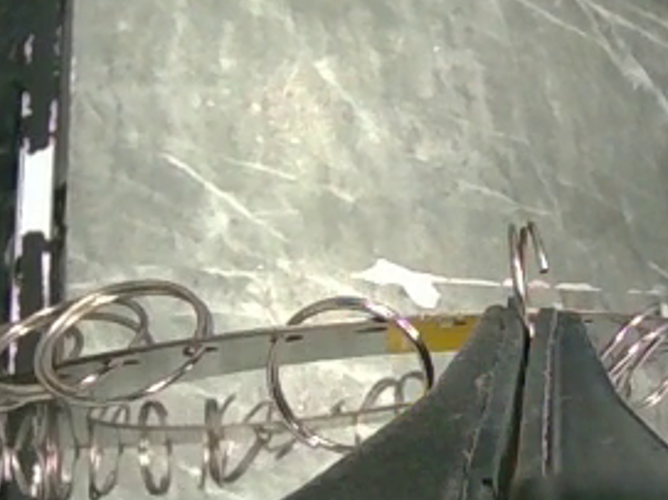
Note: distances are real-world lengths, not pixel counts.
The segment joining pixel x=257, y=200 and pixel x=442, y=92 has a length of 10 cm.
The distance between the lens and pixel x=242, y=116 is 41 cm.
The picture puts pixel x=257, y=200 at a depth of 40 cm.
From the viewpoint of this photo, pixel x=659, y=493 is 3 cm away.
